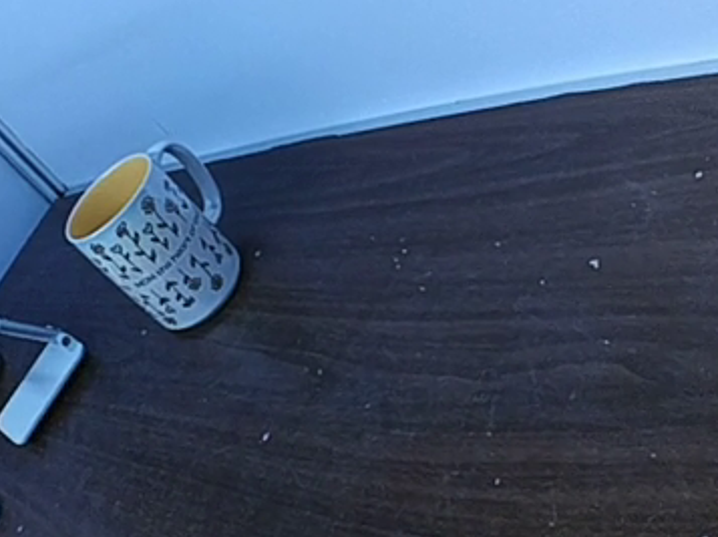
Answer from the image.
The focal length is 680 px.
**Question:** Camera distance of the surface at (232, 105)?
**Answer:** 67.4 cm

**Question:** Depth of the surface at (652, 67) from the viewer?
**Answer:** 46.0 cm

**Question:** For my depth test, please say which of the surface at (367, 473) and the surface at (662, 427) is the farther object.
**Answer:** the surface at (367, 473)

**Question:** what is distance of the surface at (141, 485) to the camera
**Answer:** 44.7 cm

